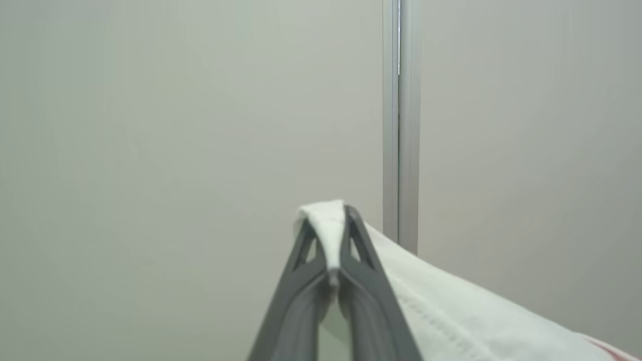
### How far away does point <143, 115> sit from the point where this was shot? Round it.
58 cm

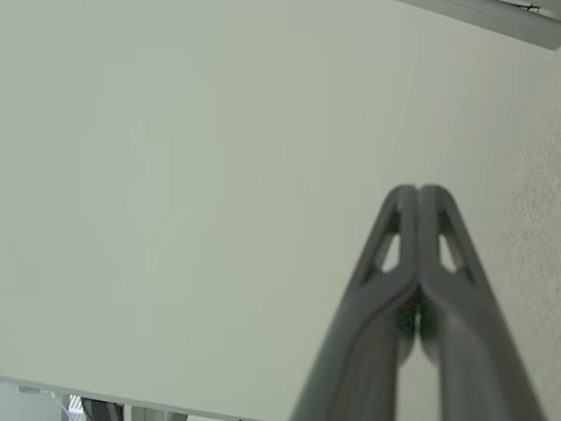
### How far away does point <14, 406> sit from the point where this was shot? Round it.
167 cm

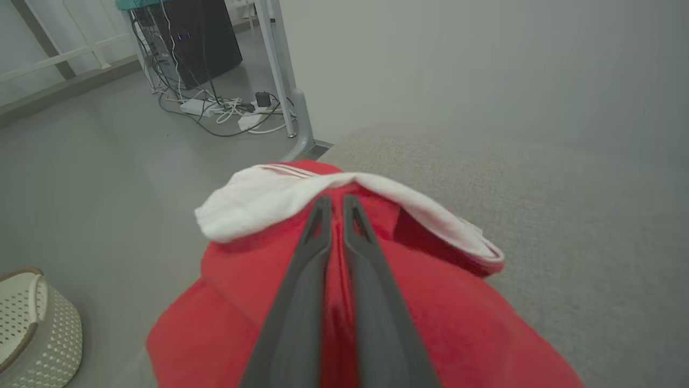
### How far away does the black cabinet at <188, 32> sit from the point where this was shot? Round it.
143 cm

